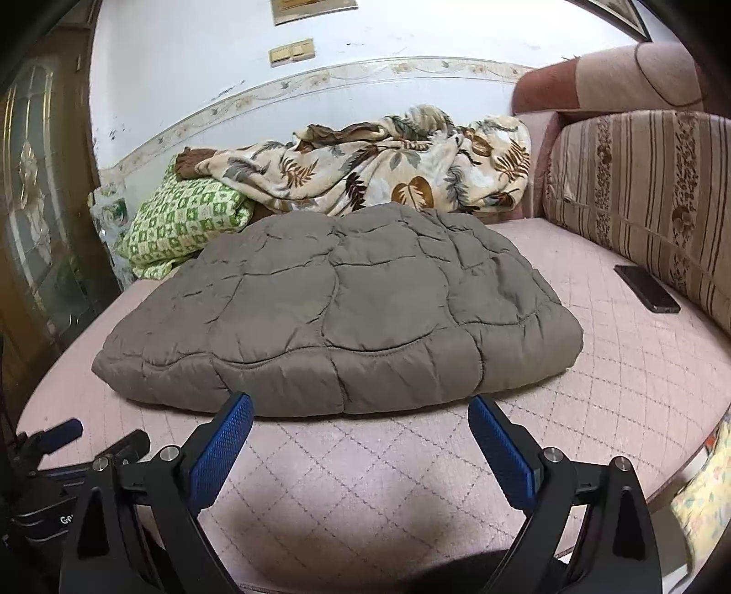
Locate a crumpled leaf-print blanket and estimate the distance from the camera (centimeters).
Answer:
(392, 160), 67.8 centimeters

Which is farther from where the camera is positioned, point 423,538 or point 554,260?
point 554,260

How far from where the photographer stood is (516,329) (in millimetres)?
185

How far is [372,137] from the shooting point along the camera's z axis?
708 millimetres

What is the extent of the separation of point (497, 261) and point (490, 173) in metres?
0.556

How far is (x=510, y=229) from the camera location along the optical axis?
60.1 centimetres

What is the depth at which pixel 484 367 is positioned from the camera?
183 mm

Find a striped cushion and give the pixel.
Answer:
[640, 192]

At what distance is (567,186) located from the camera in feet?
1.767

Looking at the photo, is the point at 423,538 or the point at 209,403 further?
the point at 209,403

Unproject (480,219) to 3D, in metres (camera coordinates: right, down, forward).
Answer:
(0.326, -0.261, 0.689)

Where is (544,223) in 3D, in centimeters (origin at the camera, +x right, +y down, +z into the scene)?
(51.1, -25.5, 63.1)

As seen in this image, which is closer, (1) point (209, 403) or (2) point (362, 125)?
(1) point (209, 403)

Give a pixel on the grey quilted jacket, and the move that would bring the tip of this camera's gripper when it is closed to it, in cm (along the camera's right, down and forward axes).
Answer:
[338, 311], offset (-1.8, -3.9, 8.4)

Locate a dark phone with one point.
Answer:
(646, 287)

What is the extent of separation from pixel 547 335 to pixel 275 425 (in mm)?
238

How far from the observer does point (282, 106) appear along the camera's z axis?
31.25 inches

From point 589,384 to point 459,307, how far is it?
156 mm

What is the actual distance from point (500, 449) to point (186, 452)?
4.00 inches

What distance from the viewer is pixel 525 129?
0.616m

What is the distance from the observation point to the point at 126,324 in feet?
0.894
